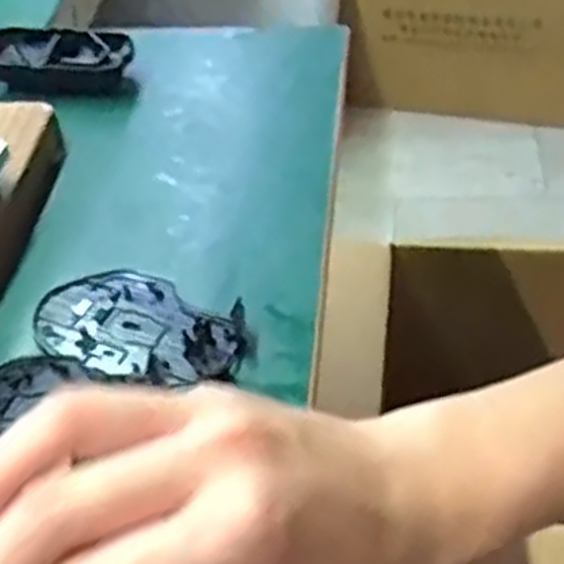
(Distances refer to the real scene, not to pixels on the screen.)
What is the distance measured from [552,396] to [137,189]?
0.342 meters

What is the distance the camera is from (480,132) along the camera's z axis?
1.891m

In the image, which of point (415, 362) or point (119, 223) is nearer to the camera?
point (119, 223)

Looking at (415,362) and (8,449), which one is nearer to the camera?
(8,449)

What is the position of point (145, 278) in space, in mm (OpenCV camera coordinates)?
(-77, -2, 513)

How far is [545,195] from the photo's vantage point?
1.893 metres

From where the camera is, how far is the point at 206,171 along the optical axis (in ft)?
1.947

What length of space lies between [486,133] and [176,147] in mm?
1385

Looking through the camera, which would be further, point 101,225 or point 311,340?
point 101,225

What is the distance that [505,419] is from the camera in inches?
12.41

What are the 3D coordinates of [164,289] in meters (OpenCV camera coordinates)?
(-0.066, 0.004, 0.510)

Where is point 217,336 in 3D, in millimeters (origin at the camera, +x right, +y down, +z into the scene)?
(-34, 29, 477)

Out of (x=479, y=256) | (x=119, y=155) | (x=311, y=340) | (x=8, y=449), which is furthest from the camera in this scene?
(x=479, y=256)

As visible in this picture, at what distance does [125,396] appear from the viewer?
25.9cm

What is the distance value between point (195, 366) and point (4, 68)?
0.323 metres

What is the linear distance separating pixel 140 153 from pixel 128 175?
2.6cm

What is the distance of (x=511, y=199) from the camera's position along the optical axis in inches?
74.59

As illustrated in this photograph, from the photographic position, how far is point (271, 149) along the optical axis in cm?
59.8

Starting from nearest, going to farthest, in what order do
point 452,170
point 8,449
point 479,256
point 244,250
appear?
point 8,449 → point 244,250 → point 479,256 → point 452,170

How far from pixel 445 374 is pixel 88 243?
61.4 cm

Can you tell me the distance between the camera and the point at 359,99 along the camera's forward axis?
1.965m

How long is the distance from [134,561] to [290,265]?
316mm

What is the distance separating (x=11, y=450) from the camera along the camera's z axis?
250 mm
